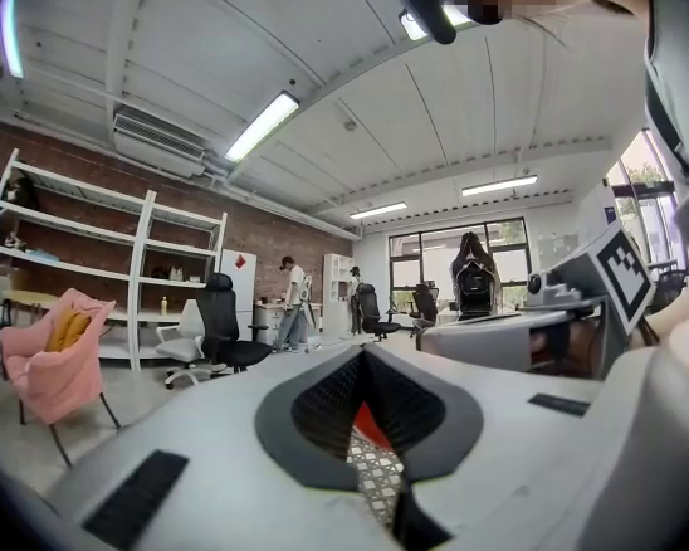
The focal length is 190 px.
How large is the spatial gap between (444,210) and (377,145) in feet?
7.624

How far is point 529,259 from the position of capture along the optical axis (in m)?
2.585

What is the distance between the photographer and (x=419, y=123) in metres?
1.482

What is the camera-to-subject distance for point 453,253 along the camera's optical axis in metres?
3.441

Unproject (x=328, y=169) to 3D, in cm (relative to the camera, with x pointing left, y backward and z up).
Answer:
(23.7, -240.2, 150.1)

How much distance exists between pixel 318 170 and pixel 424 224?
8.322 ft

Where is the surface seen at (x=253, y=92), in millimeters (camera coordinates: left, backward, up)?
(853, -1130, 1597)

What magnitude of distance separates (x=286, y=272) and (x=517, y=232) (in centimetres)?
448.9

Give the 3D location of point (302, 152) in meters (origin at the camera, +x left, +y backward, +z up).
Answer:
(0.552, -2.046, 1.531)

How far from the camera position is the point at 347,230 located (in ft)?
15.179

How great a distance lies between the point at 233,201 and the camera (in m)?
2.618

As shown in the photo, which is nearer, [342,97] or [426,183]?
[342,97]

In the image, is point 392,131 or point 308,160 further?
point 308,160

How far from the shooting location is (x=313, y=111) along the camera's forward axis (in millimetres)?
1226

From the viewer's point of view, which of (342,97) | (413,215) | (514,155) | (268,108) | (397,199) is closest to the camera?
(268,108)

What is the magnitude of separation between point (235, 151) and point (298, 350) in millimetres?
2648

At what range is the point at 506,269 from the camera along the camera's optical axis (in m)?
2.864

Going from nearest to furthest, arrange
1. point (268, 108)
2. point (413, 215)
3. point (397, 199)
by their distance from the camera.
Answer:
point (268, 108) < point (397, 199) < point (413, 215)

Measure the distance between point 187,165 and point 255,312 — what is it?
2212mm

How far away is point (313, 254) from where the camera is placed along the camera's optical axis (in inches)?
154.41

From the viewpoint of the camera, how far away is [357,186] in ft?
9.365

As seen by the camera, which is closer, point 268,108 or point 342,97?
point 268,108

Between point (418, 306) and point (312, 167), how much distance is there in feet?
8.814
